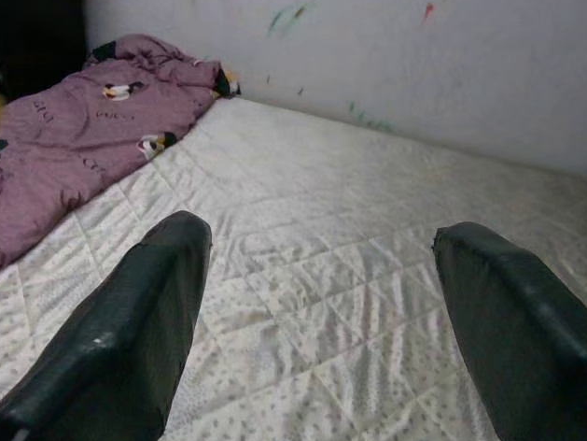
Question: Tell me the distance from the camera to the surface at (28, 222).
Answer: 615 mm

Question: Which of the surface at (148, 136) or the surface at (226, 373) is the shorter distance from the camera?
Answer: The surface at (226, 373)

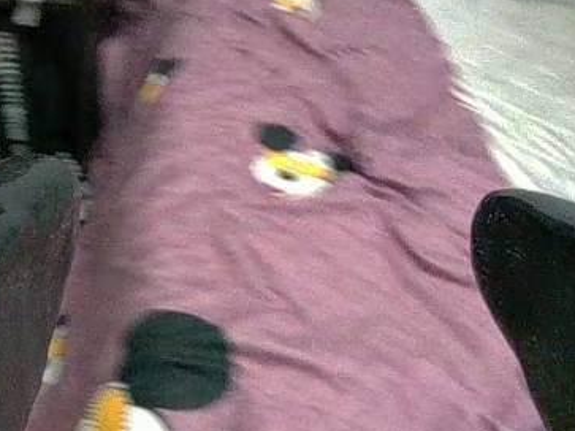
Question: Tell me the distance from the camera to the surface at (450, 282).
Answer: 621 mm

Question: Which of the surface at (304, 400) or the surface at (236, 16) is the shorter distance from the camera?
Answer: The surface at (304, 400)

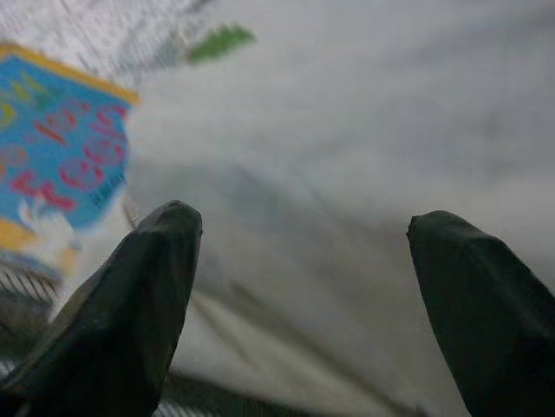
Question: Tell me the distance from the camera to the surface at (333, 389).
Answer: 178 mm

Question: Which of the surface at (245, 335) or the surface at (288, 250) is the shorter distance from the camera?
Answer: The surface at (288, 250)

